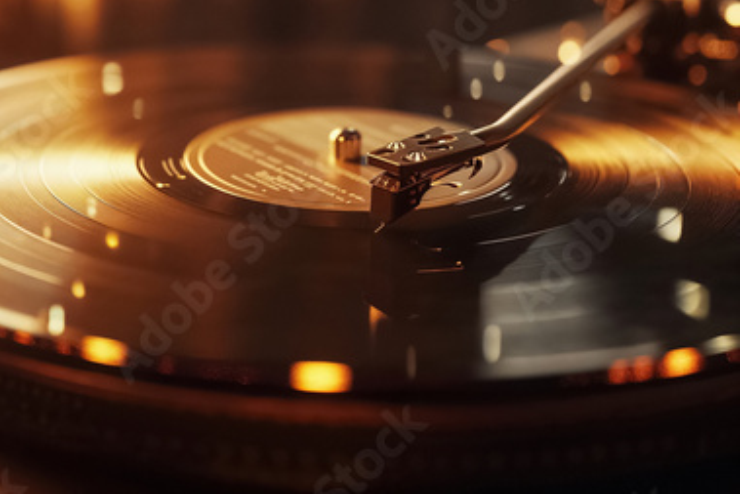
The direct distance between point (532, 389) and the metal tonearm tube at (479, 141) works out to 13.7 centimetres.
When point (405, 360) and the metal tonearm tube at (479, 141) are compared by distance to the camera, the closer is point (405, 360).
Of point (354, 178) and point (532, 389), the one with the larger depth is point (354, 178).
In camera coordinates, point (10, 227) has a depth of 58.1 centimetres.
